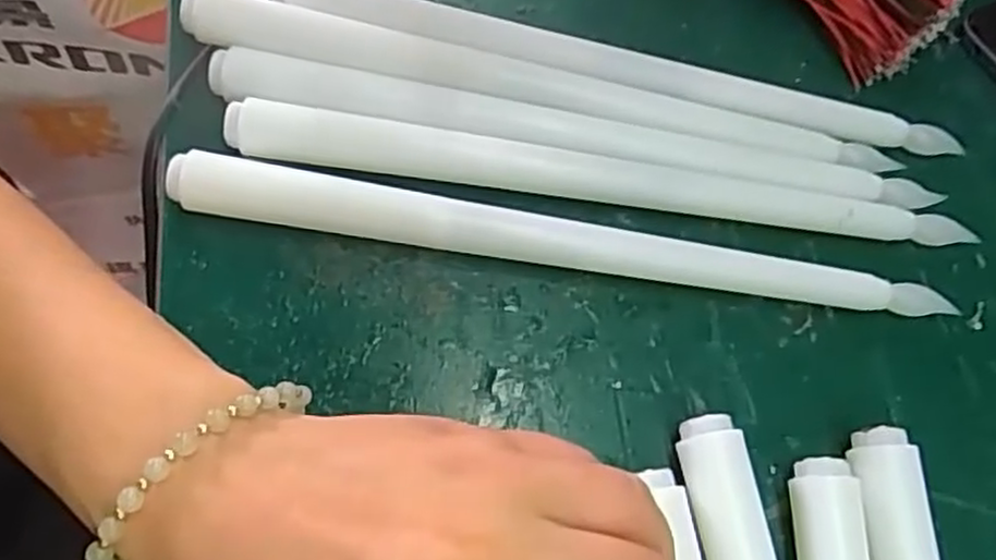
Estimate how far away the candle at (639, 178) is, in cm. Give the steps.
Endpoints: (225, 126), (967, 230)
True size ≈ 25.7 cm
Apparent size = √((967 − 225)² + (230 − 126)²) = 749 px
Focal length ≈ 780 px
Depth = focal length × true size ÷ apparent size = 780 × 25.7 ÷ 749 = 26.8 cm
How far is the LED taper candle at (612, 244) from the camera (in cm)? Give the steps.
Endpoints: (168, 168), (961, 314)
True size ≈ 26.7 cm
Apparent size = √((961 − 168)² + (314 − 168)²) = 806 px
Depth = focal length × true size ÷ apparent size = 780 × 26.7 ÷ 806 = 25.8 cm
